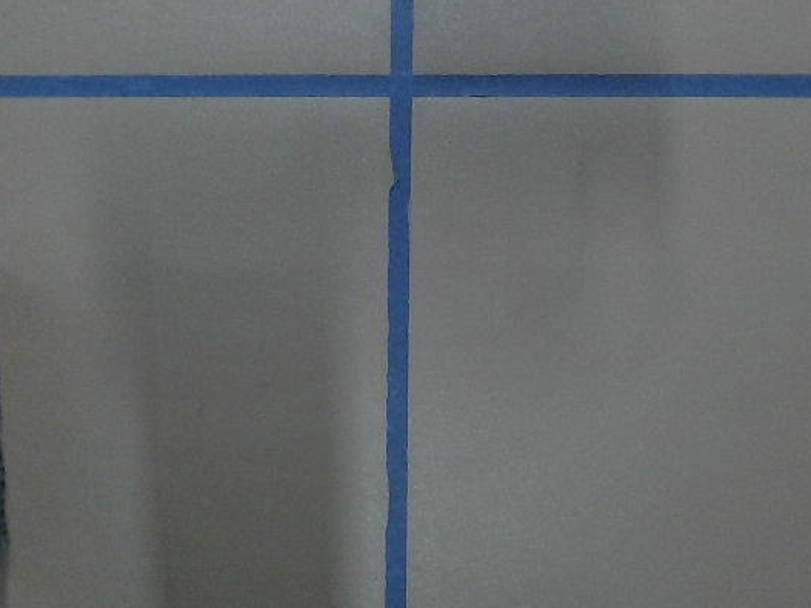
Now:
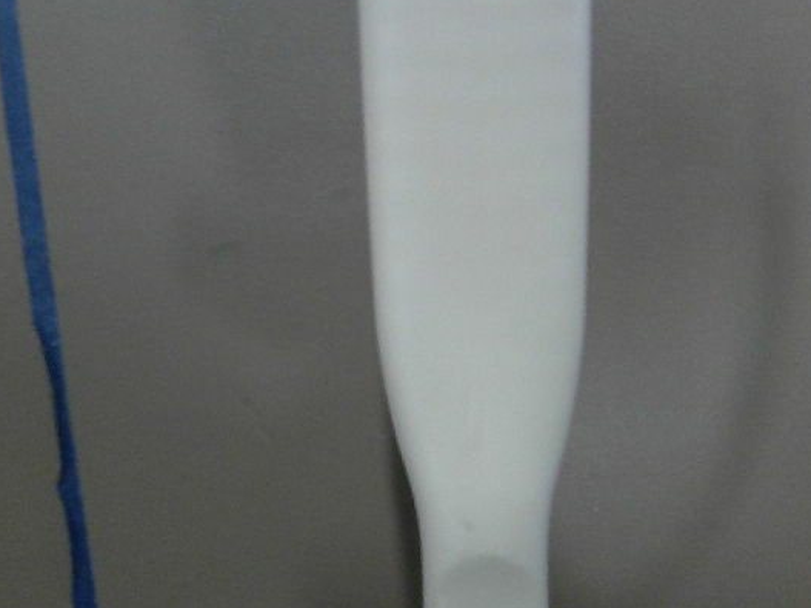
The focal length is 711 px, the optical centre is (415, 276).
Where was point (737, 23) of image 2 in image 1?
[92, 328]
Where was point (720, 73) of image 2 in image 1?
[80, 362]
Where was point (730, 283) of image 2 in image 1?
[91, 515]
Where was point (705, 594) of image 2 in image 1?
out of view
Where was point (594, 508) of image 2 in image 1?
out of view
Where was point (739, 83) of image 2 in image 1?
[94, 371]
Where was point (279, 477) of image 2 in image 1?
out of view
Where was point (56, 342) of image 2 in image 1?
out of view
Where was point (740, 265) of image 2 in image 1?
[98, 502]
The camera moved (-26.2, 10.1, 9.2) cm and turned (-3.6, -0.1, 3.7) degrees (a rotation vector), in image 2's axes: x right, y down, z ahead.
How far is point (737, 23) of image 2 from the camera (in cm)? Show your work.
Match in image 1: (92, 328)
Lens distortion: small
Corrected for the turn = (92, 328) rotated by (3.6, 0.1, -3.7) degrees = (97, 304)
Disparity in x = 97 - 737 = -640 px
Pixels from centre = 97 - 415 = -318 px
Depth = (focal length * move right - pixels from centre * move ahead) / disparity = (711 * (-26.2) - (-318) * 9.2) / (-640) = (-18628.2 - (-2925.6)) / (-640) = -15702.6 / (-640) = 24.5 cm
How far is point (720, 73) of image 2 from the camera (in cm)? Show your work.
Match in image 1: (80, 362)
Lens distortion: small
Corrected for the turn = (80, 362) rotated by (3.6, 0.1, -3.7) degrees = (88, 338)
Disparity in x = 88 - 720 = -632 px
Pixels from centre = 88 - 415 = -327 px
Depth = (focal length * move right - pixels from centre * move ahead) / disparity = (711 * (-26.2) - (-327) * 9.2) / (-632) = (-18628.2 - (-3008.4)) / (-632) = -15619.8 / (-632) = 24.7 cm
